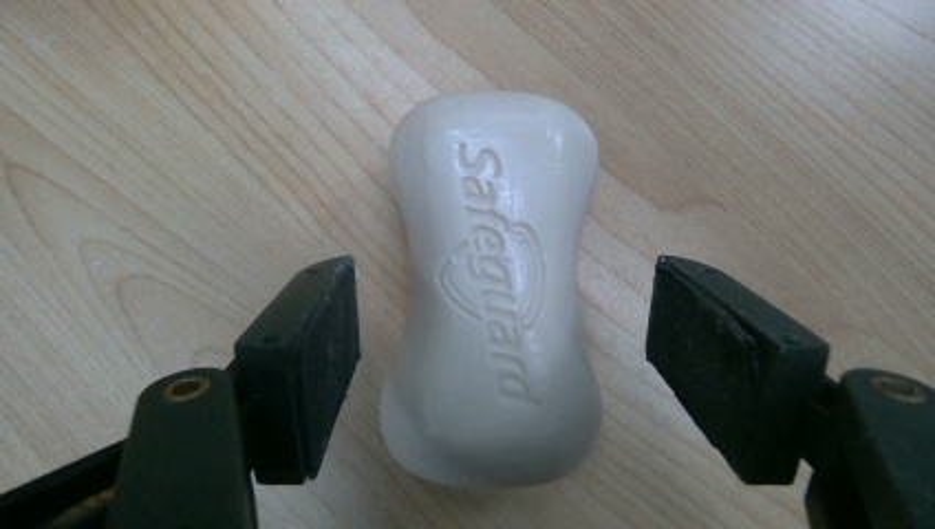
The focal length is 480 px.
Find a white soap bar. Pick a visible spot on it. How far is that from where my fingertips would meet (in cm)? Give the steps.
Where the fingertips would meet: pixel (504, 292), depth ≈ 11.2 cm
White soap bar: pixel (497, 298), depth ≈ 10.2 cm
Forward = object depth − fingertip depth = 10.2 − 11.2 = -1.0 cm
Right of the fingertips ≈ -0.2 cm
Down from the fingertips ≈ 0.1 cm
Distance = √(forward² + right² + down²) = √((-1.0)² + (-0.2)² + 0.1²) = 1.0 cm
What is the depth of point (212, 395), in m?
0.062
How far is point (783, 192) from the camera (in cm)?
13.8
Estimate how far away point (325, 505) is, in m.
0.126
